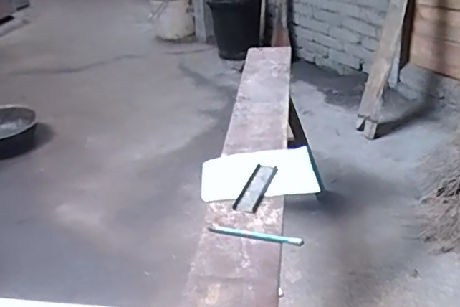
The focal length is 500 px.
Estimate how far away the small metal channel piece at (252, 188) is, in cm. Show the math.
Opposite edges: (267, 166), (242, 212)
True size ≈ 9.4 cm
Size in the image = √((267 - 242)² + (212 - 166)²) = 52 px
Distance from the camera = focal length × true size / size in the image = 500 × 9.4 / 52 = 90.4 cm
